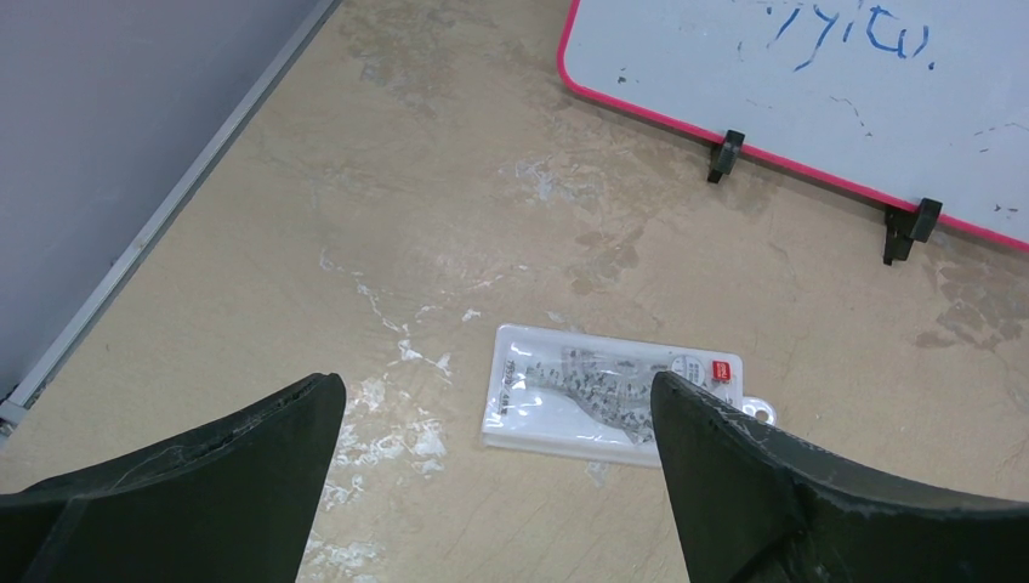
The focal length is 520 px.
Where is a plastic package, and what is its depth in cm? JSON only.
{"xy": [569, 379], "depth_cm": 35.3}
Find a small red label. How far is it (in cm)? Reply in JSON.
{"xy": [723, 373], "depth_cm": 36.0}
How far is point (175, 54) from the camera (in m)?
0.350
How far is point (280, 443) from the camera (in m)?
0.109
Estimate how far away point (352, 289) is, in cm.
35.8
